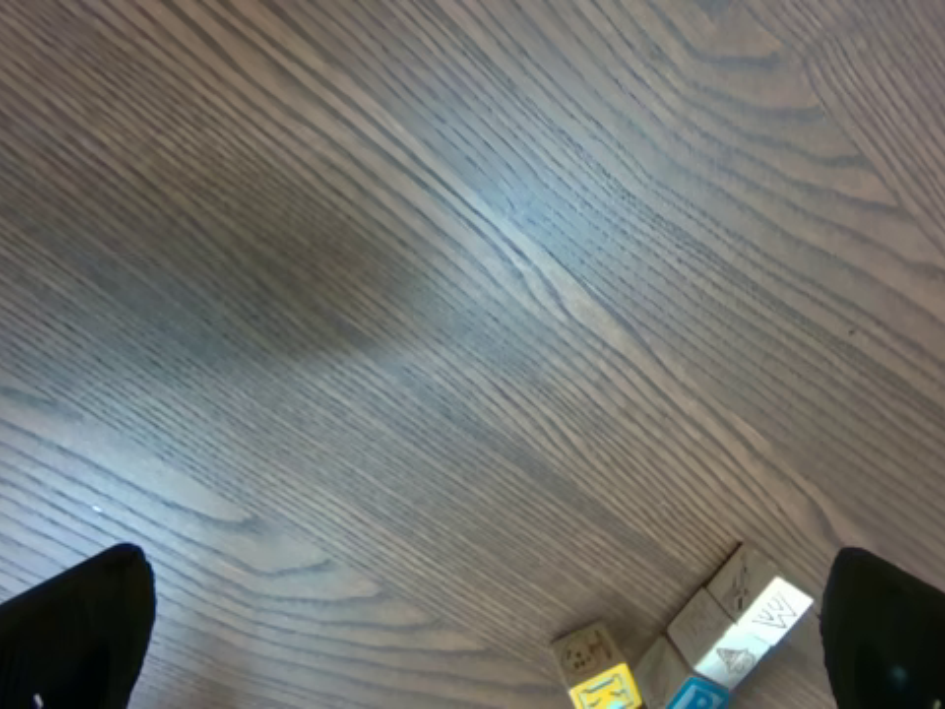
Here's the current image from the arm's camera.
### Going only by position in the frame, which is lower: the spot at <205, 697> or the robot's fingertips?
The spot at <205, 697>.

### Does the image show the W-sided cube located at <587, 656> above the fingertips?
No.

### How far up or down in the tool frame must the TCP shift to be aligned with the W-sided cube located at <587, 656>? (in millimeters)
Down 190 mm.

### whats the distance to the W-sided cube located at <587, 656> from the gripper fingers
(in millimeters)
About 242 mm.

